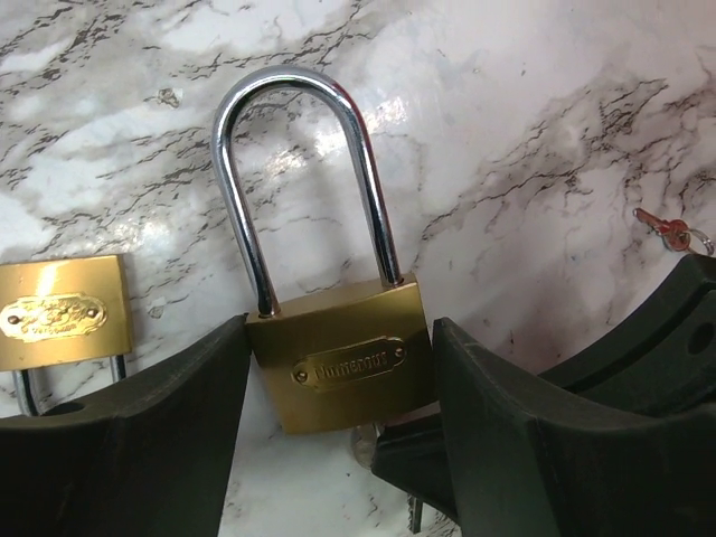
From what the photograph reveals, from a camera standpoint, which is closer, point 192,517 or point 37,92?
point 192,517

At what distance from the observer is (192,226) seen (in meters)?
0.146

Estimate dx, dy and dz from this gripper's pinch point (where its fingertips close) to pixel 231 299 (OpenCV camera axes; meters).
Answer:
(-0.039, -0.010, 0.002)

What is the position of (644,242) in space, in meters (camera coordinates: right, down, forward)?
(0.130, -0.014, 0.199)

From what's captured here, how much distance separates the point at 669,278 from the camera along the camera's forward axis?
0.120 meters

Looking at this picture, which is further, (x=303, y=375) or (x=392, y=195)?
(x=392, y=195)

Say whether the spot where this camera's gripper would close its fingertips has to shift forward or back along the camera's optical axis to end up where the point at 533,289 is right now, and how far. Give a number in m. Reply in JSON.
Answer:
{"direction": "forward", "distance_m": 0.035}

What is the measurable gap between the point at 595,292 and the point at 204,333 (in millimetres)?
164

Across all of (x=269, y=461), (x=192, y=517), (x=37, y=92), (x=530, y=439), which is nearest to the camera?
(x=530, y=439)

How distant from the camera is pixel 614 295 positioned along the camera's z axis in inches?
7.74

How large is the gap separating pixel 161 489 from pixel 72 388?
0.080m

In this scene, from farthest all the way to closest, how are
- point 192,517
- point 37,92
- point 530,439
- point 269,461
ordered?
point 269,461, point 37,92, point 192,517, point 530,439

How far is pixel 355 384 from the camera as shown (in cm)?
14.1

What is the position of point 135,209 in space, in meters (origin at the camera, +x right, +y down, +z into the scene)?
(-0.073, -0.021, 0.141)

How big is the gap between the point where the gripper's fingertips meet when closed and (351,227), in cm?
3.8

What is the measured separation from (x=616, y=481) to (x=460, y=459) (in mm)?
67

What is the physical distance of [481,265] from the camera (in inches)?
6.96

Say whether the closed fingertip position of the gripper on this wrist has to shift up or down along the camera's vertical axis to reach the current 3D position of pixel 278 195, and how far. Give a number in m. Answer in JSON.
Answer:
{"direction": "up", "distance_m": 0.046}

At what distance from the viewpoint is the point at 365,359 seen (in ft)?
0.457

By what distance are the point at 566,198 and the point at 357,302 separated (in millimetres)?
110

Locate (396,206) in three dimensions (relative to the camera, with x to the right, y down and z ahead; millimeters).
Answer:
(13, -25, 165)

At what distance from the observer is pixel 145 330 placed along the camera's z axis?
14.4 centimetres

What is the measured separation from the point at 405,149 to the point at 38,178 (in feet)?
0.396

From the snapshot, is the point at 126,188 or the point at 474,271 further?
the point at 474,271

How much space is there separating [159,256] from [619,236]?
18.9 cm

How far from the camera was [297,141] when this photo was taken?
153 millimetres

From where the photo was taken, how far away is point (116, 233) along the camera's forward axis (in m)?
0.140
